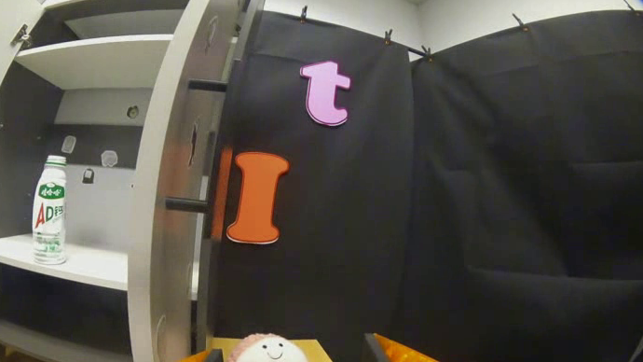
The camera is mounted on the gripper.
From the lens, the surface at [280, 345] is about 59.6 cm away.
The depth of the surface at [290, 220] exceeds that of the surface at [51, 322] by 52.8 cm.
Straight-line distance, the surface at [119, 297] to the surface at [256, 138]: 68.0 cm.
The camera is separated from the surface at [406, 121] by 112.0 cm.
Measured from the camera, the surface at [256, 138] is 92.4 cm away.
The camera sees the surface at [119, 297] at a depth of 61.0 cm.
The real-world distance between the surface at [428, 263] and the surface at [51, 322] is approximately 116.7 cm.
